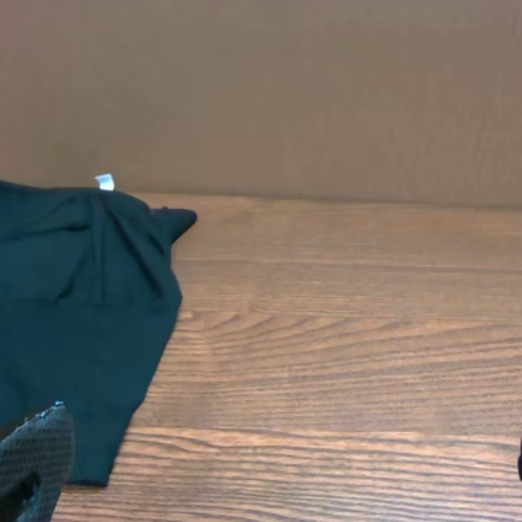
Would you say the black garment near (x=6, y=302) is less than 760 mm from the gripper's fingertips? -> yes
